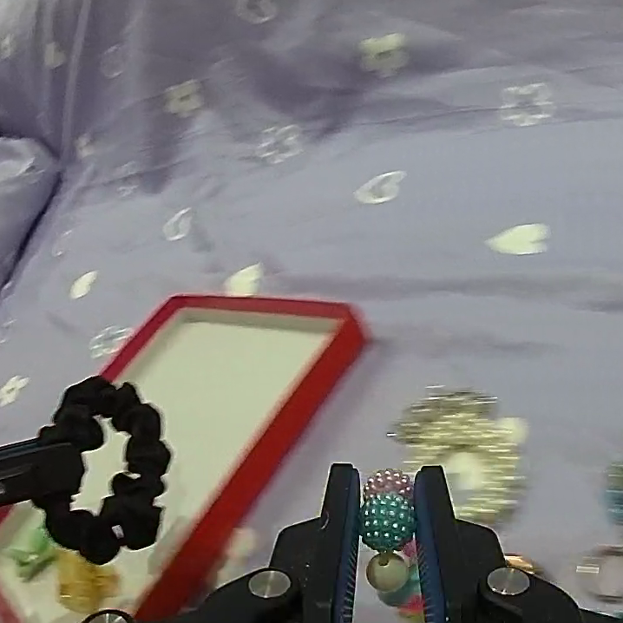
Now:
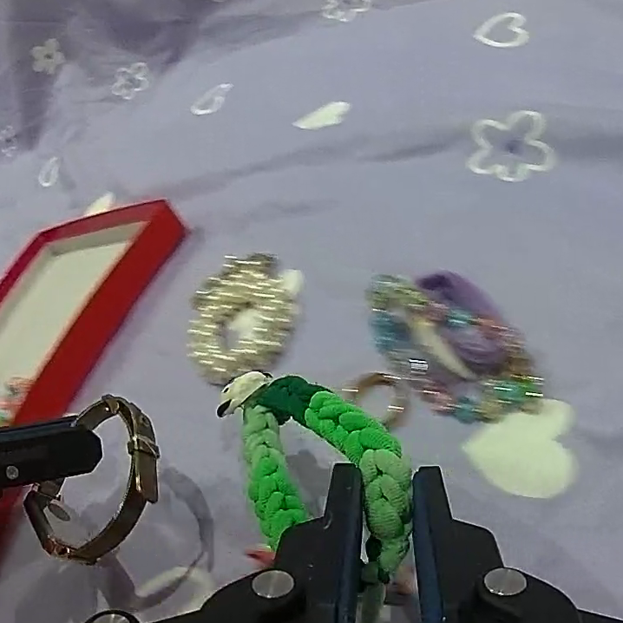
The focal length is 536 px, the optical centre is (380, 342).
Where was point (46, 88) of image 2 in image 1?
[178, 131]
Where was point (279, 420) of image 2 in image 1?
hidden
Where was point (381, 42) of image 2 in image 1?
[569, 160]
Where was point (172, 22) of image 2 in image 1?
[332, 90]
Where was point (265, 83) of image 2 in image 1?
[444, 182]
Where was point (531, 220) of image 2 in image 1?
out of view
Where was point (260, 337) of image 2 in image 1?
[493, 493]
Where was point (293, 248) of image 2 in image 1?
[511, 393]
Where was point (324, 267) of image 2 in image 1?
[551, 424]
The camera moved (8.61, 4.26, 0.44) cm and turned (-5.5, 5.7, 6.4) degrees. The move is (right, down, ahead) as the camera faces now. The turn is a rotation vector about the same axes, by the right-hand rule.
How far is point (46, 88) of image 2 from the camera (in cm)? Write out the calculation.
In image 1: (178, 131)
Lens distortion: too large to triangulate
Depth by eye ≈ 48.5 cm
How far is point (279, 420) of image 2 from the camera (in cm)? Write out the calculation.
In image 1: hidden, so can't triangulate
Depth by eye ≈ 15.9 cm
